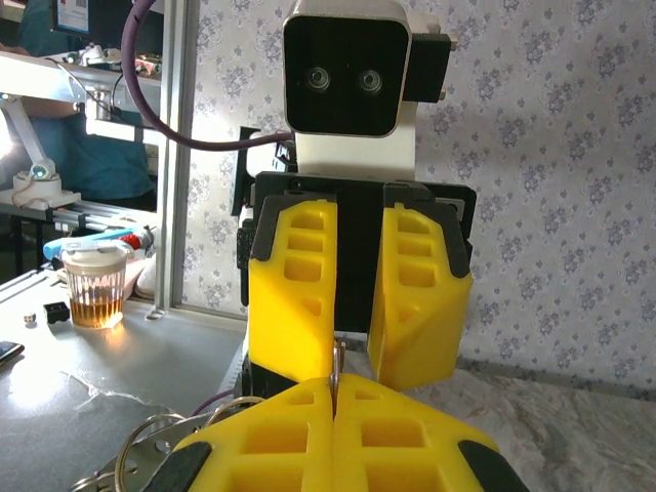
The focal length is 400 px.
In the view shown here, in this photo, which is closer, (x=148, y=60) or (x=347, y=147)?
(x=347, y=147)

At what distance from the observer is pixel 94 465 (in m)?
0.426

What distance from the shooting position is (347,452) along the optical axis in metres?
0.061

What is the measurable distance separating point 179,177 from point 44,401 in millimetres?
384

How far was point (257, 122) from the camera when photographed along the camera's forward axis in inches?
26.52

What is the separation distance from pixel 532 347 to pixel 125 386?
28.09 inches

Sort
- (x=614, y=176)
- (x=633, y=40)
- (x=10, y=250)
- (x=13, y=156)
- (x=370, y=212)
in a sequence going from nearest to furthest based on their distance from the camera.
1. (x=370, y=212)
2. (x=633, y=40)
3. (x=614, y=176)
4. (x=13, y=156)
5. (x=10, y=250)

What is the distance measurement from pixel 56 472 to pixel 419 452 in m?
0.504

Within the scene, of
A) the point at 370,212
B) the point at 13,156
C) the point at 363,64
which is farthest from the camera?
the point at 13,156

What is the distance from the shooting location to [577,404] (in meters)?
0.682

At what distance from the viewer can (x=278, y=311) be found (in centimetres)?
10.6

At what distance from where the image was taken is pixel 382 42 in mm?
135

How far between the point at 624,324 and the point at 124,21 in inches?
42.21

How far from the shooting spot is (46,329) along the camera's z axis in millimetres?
633

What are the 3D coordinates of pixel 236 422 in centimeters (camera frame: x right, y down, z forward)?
(-1.6, 3.1, 7.1)

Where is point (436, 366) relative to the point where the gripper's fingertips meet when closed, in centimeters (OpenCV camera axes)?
(2.9, -0.2, 1.8)

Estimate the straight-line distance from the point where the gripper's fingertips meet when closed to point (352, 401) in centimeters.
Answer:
1.6

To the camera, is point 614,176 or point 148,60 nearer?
point 614,176

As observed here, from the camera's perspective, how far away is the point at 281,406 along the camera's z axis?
3.00 inches

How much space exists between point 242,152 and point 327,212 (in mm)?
391

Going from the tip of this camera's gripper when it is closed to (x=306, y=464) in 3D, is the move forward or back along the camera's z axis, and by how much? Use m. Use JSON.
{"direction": "back", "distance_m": 0.035}

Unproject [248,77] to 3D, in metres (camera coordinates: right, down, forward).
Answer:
(-0.132, -0.277, 0.652)

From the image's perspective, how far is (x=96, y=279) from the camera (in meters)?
0.626

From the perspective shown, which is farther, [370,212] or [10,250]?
[10,250]

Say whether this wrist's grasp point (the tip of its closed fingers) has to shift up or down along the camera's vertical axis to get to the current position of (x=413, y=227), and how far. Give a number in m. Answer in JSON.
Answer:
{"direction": "up", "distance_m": 0.042}

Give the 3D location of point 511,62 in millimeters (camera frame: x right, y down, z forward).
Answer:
(288, -291, 625)

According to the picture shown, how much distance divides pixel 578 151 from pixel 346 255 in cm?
65.8
